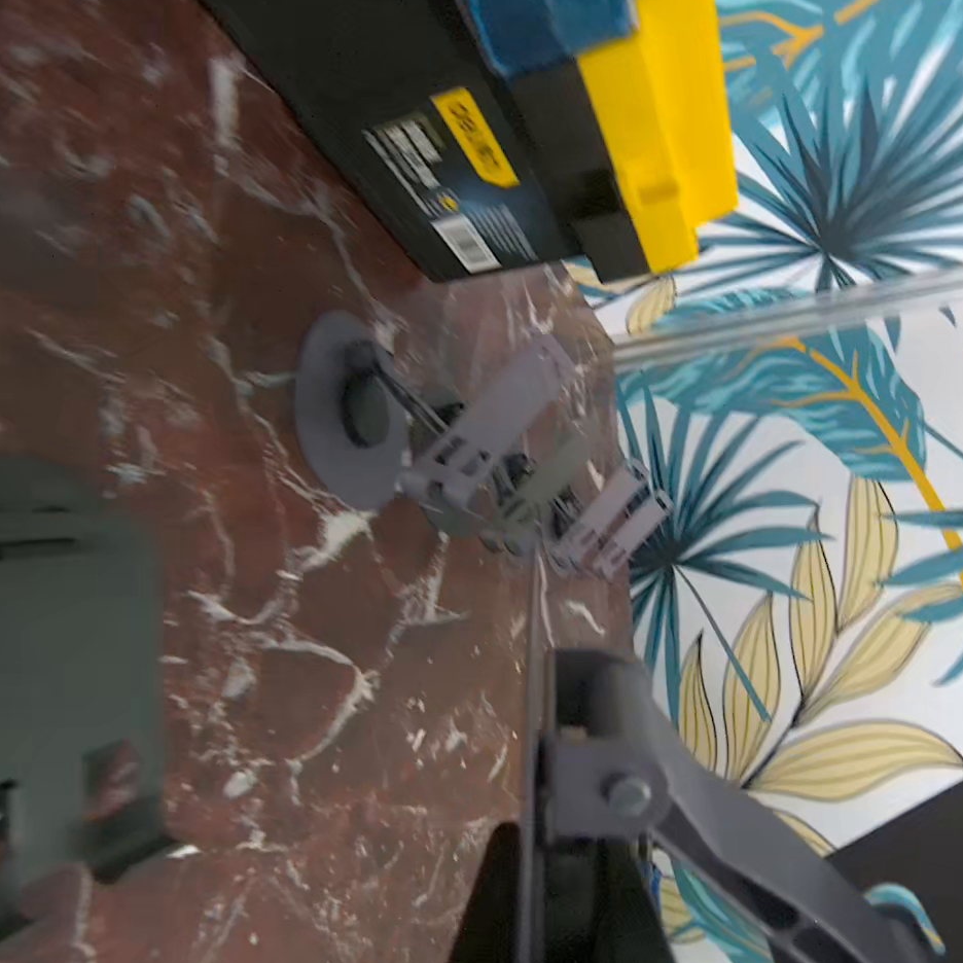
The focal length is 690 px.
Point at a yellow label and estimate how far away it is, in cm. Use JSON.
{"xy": [459, 108], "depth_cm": 28.8}
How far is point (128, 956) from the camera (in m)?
0.189
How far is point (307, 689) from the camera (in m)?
0.269
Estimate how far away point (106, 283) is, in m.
0.207
